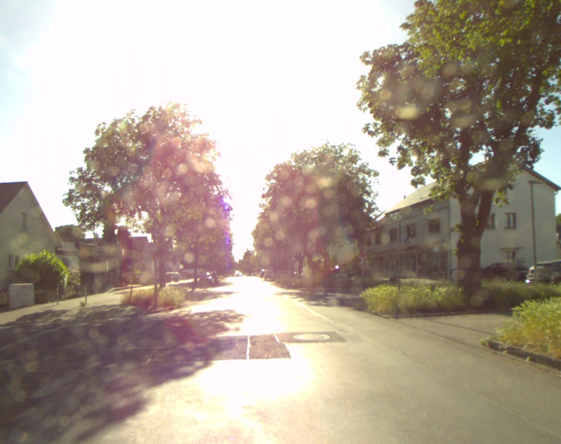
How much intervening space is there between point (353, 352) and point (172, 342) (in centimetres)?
413

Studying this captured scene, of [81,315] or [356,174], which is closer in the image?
[81,315]

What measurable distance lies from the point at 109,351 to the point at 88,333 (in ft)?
10.5

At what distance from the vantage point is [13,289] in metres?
18.0

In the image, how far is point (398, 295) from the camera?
1429 cm

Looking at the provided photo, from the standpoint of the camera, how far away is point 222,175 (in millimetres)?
24326

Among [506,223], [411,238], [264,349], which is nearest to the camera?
[264,349]

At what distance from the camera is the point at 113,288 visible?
3224 centimetres

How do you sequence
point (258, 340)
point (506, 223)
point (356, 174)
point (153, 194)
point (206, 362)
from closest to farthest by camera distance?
point (206, 362) → point (258, 340) → point (153, 194) → point (356, 174) → point (506, 223)

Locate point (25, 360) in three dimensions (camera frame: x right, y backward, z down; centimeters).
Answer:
(-529, -816, 283)

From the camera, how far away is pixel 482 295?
14.4m

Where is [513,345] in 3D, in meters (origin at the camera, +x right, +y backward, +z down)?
(3.89, -7.66, 2.12)

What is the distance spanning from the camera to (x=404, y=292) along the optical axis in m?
15.0

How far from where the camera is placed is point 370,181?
37560mm

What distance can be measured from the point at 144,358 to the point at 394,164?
1148cm

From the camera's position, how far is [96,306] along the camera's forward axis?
63.6ft

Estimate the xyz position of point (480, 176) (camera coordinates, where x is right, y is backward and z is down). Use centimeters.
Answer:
(678, -1621, -148)

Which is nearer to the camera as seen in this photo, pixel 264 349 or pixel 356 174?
pixel 264 349

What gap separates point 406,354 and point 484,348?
1295 millimetres

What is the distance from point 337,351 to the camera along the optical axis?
8559 millimetres

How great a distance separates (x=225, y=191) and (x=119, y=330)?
13.1m

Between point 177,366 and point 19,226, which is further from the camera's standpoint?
point 19,226

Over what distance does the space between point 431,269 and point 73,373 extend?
39434 millimetres
